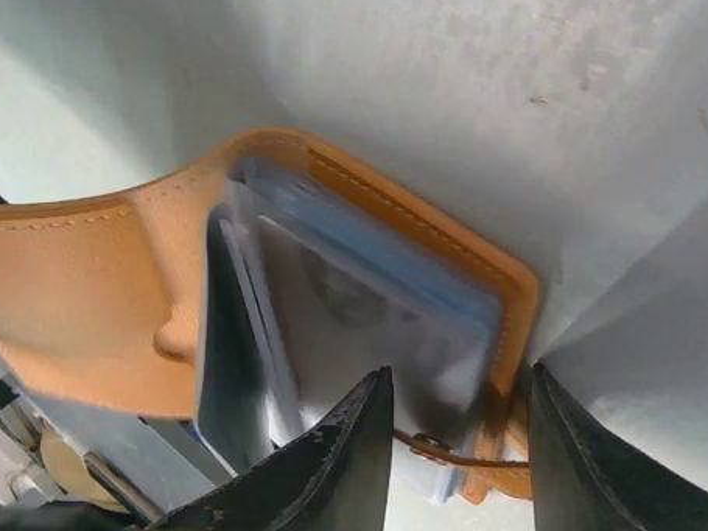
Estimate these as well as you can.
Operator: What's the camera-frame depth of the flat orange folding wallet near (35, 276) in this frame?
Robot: 16.5cm
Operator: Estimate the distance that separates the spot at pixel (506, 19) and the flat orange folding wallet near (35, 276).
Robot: 12.1cm
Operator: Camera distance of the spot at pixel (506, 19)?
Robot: 9.7cm
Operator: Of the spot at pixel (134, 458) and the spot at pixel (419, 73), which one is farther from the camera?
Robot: the spot at pixel (134, 458)
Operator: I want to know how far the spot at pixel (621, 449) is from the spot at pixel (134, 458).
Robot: 53.7cm
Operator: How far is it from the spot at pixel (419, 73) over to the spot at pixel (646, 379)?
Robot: 7.0cm
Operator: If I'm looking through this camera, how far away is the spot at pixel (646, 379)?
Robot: 12.0cm
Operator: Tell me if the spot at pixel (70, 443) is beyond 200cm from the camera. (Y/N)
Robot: N
